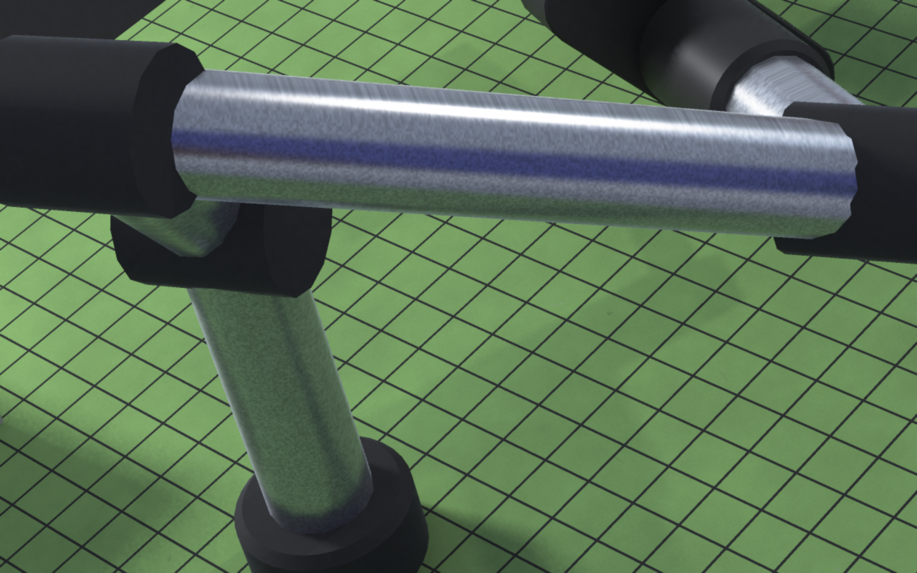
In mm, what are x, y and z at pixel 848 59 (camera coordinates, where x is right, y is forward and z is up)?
(173, 1102, 101)

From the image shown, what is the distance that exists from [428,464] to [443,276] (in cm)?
11.0

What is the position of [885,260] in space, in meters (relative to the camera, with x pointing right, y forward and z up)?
(0.143, 0.832, 0.009)

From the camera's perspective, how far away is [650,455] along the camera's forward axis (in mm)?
946

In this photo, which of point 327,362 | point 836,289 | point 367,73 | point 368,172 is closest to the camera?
point 368,172

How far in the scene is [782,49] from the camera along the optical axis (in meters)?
0.885

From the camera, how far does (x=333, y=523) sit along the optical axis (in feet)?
2.955

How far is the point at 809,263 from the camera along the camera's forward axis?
3.308 feet

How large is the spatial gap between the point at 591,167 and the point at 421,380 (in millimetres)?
243

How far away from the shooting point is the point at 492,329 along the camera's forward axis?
3.339 feet

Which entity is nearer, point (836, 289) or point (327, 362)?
point (327, 362)

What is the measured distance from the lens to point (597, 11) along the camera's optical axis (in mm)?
928

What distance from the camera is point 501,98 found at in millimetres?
780

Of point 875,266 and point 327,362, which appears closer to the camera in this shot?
point 327,362

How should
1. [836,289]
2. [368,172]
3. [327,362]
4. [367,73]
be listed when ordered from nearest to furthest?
1. [368,172]
2. [327,362]
3. [836,289]
4. [367,73]

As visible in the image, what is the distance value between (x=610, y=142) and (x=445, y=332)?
0.832 ft

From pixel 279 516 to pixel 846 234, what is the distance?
0.233m

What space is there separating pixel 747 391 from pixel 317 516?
0.590 feet

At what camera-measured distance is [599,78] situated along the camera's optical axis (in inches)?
44.45

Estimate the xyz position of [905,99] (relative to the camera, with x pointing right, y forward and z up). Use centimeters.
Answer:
(19.3, 107.3, 8.1)

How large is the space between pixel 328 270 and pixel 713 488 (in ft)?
0.726

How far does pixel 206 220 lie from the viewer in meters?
0.786

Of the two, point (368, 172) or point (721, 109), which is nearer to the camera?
point (368, 172)
